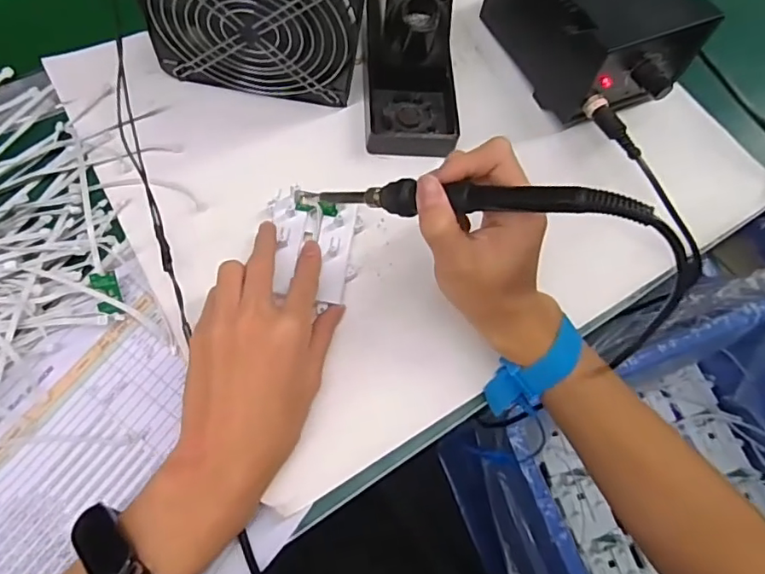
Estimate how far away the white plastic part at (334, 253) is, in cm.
38.8
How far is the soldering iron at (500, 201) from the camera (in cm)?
30.9
